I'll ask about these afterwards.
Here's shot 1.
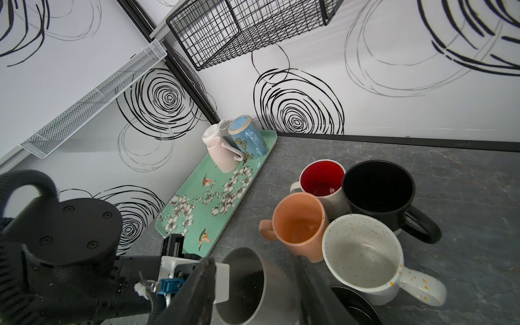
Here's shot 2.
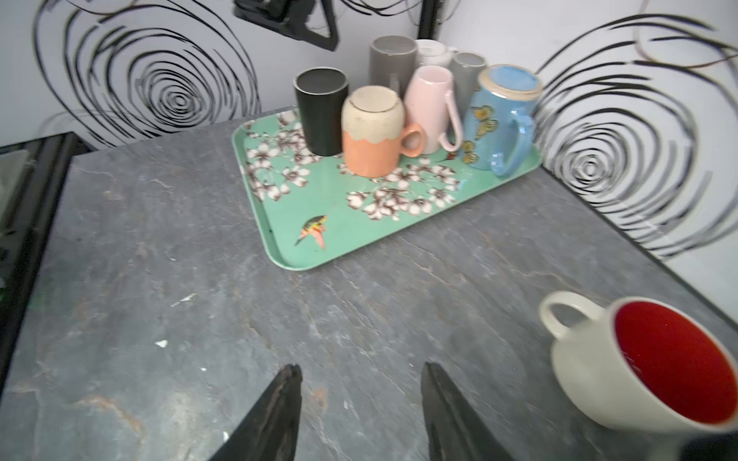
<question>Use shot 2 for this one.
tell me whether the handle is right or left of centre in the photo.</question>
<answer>right</answer>
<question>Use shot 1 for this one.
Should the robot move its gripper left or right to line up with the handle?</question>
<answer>right</answer>
